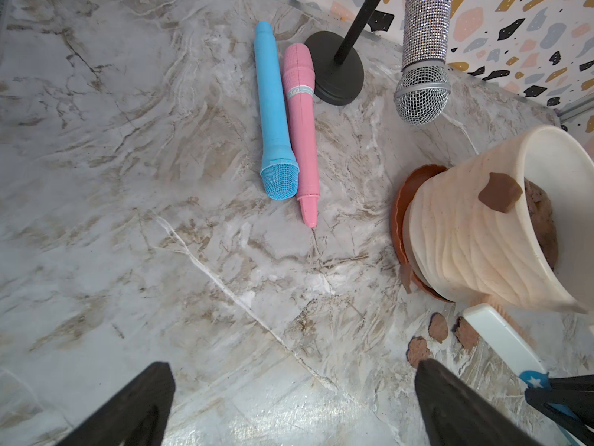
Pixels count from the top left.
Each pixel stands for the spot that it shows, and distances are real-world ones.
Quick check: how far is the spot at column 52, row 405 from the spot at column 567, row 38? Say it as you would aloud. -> ninety-seven centimetres
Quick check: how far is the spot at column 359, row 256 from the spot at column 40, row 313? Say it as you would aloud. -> thirty-six centimetres
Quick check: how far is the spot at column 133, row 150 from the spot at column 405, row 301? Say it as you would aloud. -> forty-one centimetres
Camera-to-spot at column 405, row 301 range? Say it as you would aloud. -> thirty-eight centimetres
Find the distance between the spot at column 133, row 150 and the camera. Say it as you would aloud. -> twenty-eight centimetres
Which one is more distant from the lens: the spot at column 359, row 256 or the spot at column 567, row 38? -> the spot at column 567, row 38
